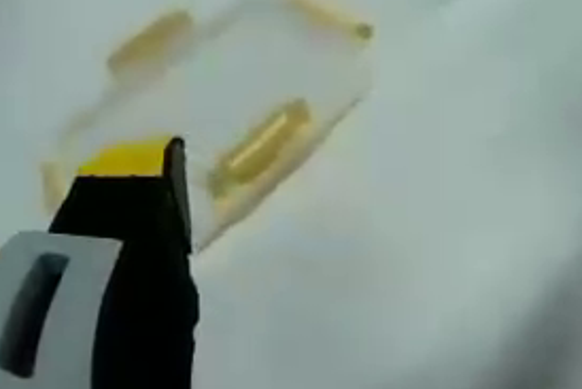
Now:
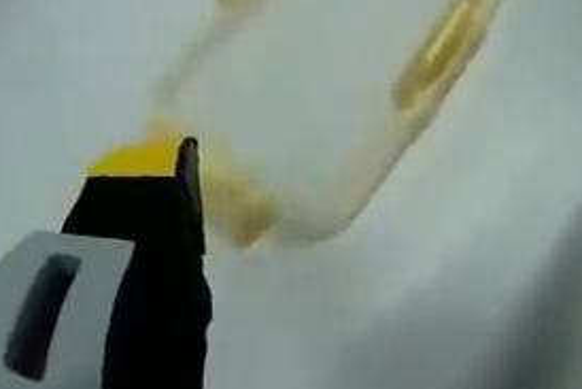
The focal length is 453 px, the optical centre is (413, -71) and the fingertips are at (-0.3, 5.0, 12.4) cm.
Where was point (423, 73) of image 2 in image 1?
[233, 174]
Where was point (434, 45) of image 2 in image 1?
[241, 154]
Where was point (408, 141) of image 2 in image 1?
[229, 222]
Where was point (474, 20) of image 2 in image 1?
[299, 133]
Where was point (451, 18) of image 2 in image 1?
[265, 131]
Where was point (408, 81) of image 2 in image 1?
[220, 177]
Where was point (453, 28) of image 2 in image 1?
[266, 141]
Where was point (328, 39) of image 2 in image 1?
[190, 124]
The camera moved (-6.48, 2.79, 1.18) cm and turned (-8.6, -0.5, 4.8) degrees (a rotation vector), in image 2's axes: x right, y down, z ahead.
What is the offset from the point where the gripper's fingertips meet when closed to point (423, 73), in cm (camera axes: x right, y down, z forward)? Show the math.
Match in image 1: (233, 174)
Lens distortion: too large to triangulate
Estimated depth: about 14.9 cm
Right of the camera: about 0.4 cm
Down from the camera: about 4.9 cm
Offset = (right, down, depth) - fingertips = (0.4, 4.9, 14.9) - (-0.3, 5.0, 12.4) = (0.7, -0.1, 2.5) cm
Would the fingertips close on that exact spot? no
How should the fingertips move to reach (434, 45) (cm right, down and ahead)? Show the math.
Match in image 1: (241, 154)
Lens distortion: too large to triangulate
Estimated depth: about 15.1 cm
Right of the camera = (x - centre x) * depth / focal length = (434 - 413) * 15.1 / 453 = 0.7 cm
Down from the camera = (y - centre y) * depth / focal length = (45 - (-71)) * 15.1 / 453 = 3.9 cm
Offset = (right, down, depth) - fingertips = (0.7, 3.9, 15.1) - (-0.3, 5.0, 12.4) = (1.0, -1.1, 2.7) cm
Would the fingertips close on that exact spot? no
